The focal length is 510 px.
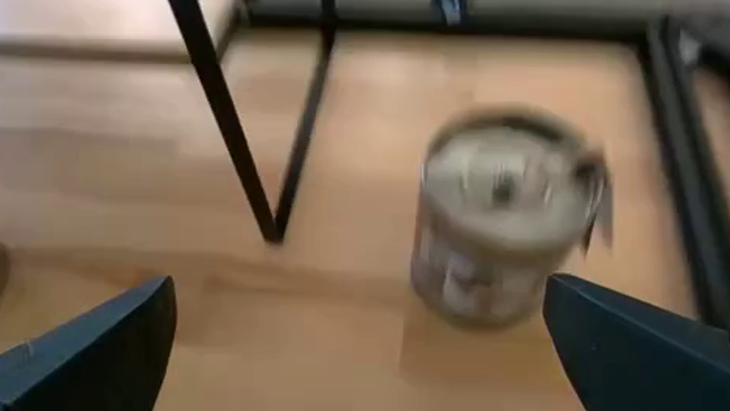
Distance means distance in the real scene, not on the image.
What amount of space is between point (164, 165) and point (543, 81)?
27.9 centimetres

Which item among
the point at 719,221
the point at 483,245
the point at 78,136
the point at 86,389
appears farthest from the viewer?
the point at 78,136

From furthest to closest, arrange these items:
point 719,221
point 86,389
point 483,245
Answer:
point 719,221 > point 483,245 > point 86,389

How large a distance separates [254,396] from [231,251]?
0.295 feet

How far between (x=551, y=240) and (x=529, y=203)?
0.063ft

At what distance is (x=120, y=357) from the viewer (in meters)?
0.077

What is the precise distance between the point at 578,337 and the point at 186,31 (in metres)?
0.155

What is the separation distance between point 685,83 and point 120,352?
382 mm

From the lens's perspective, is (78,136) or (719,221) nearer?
(719,221)

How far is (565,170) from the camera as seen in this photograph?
0.224 meters

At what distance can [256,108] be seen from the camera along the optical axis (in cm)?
37.2

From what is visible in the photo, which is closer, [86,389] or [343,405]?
[86,389]

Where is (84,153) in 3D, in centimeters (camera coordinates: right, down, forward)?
(-20.4, -3.8, 35.1)

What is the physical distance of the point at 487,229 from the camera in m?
0.210

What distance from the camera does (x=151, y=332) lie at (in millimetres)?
88

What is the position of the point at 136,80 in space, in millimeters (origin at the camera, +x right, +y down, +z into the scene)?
(-184, -101, 392)

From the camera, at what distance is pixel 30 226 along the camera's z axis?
316mm

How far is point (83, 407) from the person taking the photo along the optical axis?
0.217ft

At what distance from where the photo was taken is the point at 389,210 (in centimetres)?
31.8

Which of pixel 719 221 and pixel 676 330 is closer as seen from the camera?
pixel 676 330

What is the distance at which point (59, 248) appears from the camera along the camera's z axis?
30.6 centimetres

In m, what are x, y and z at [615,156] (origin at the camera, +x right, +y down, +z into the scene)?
(0.162, -0.032, 0.339)

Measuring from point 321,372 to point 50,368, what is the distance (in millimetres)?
212
